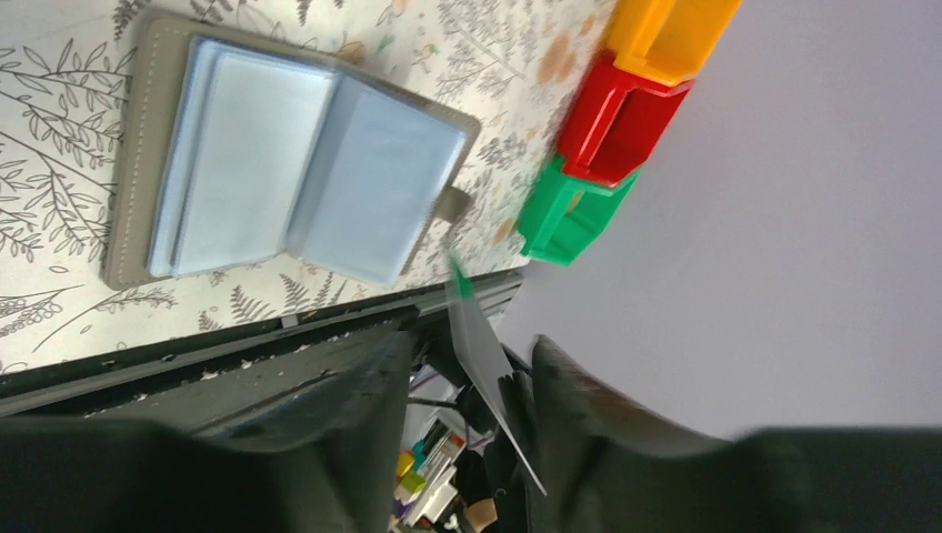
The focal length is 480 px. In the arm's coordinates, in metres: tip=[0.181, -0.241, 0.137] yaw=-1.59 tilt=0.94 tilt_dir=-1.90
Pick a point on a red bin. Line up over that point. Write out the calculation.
Red bin: at (610, 100)
Spot straight below the gripper: (226, 154)
Error right in the image: about 0.337 m
Error up in the image: about -0.218 m (measured parallel to the ground, though from here the point appears above the landing spot)
Image right, in the arm's axes = (cos(yaw), sin(yaw)) = (cos(-1.59), sin(-1.59)) = (-0.019, -1.000)
Image up, in the arm's axes = (-sin(yaw), cos(yaw)) = (1.000, -0.019)
Move = error right * image right + error up * image up = 0.337 * (-0.019, -1.000) + (-0.218) * (1.000, -0.019) = (-0.224, -0.333) m
Target = tip + move = (0.181, -0.241) + (-0.224, -0.333) = (-0.043, -0.574) m
Distance to move = sqrt((-0.224)^2 + (-0.333)^2) = 0.401 m
Lined up before moving (within 0.02 m)? 0.401 >= 0.02, so no
